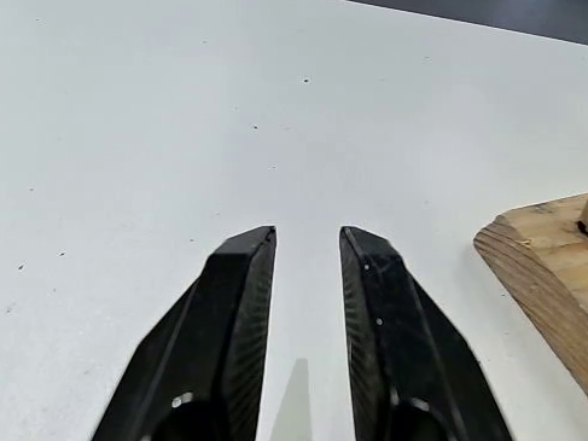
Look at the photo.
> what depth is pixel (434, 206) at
190 mm
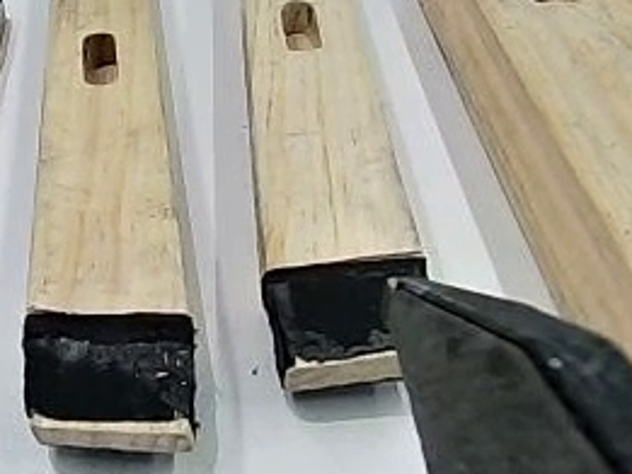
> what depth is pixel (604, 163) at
199 mm
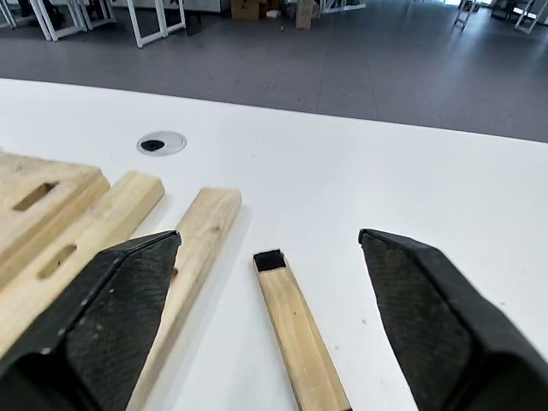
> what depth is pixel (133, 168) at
285 mm
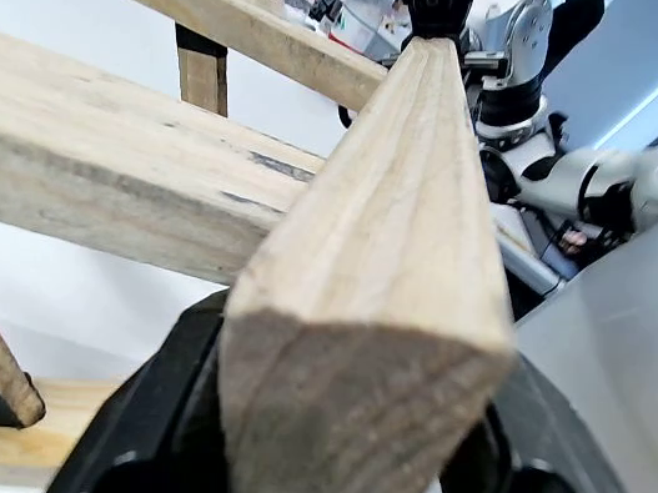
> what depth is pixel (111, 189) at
68 mm
